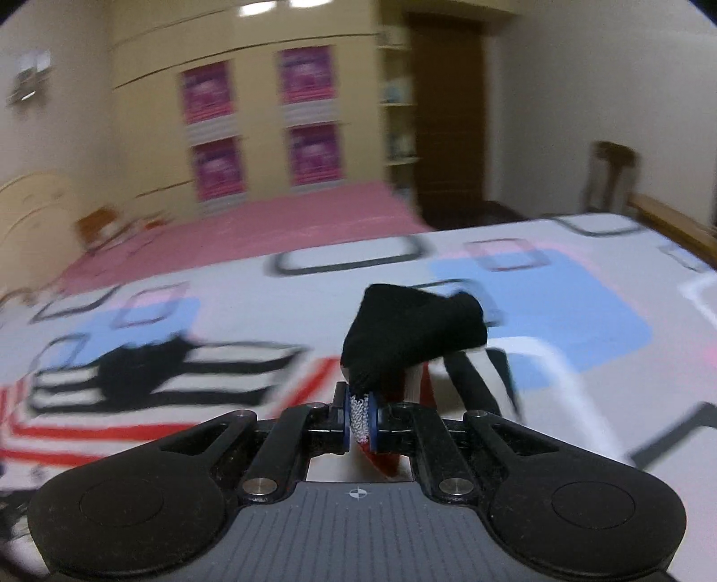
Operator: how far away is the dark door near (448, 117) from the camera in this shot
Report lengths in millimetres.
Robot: About 2643 millimetres.
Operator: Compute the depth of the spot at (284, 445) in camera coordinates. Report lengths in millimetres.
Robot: I'd estimate 74 millimetres.
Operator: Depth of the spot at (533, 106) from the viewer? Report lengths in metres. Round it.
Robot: About 2.13 metres.
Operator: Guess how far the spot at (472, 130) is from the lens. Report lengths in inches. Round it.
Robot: That's 108 inches.
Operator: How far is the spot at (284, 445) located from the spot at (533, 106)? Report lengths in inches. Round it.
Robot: Around 121 inches.
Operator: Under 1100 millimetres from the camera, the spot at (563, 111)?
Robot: Nope.
